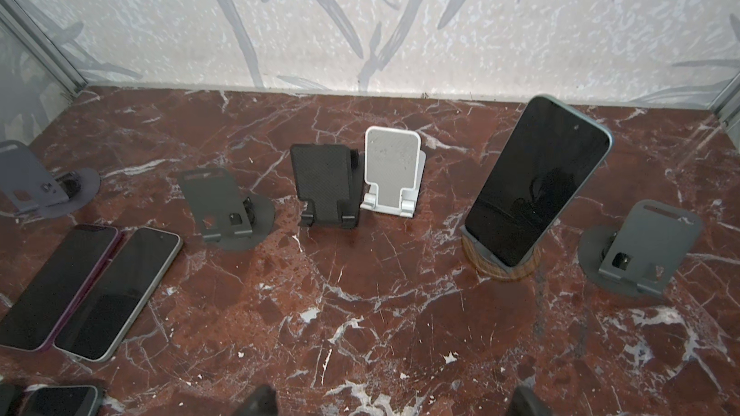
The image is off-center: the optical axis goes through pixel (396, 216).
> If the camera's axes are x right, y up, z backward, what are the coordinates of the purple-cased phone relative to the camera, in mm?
(-402, -101, -348)
